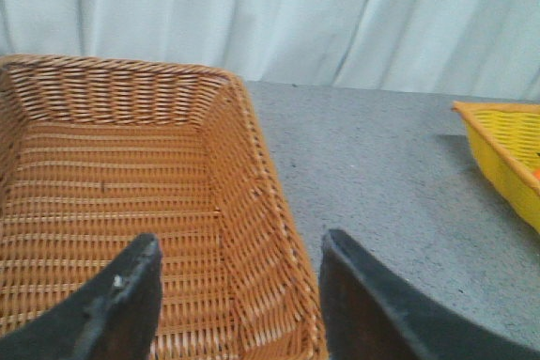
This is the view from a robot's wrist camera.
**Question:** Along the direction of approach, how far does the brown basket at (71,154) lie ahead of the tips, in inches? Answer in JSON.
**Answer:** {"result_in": 11.6}

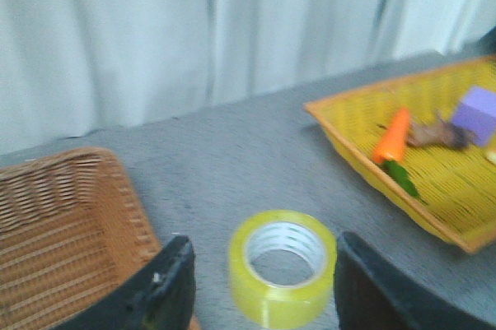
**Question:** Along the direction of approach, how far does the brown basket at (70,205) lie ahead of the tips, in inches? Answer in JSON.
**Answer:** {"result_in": 12.5}

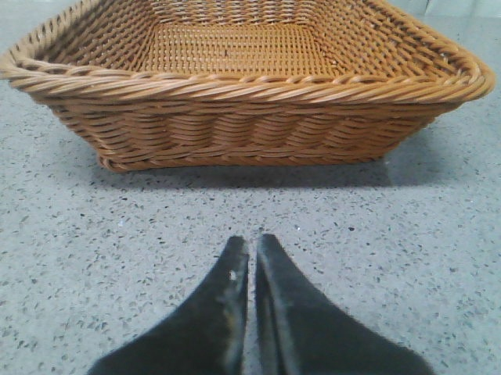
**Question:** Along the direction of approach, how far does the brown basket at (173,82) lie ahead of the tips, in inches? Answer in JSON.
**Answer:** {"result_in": 2.7}

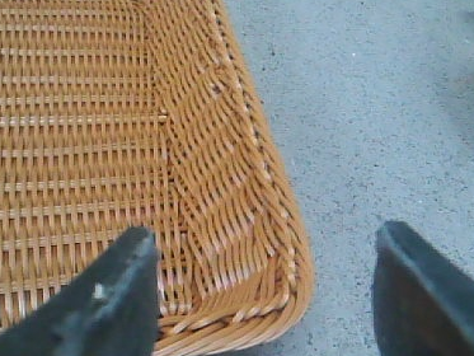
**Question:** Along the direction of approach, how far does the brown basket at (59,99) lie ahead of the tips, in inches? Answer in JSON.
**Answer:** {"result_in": 10.0}

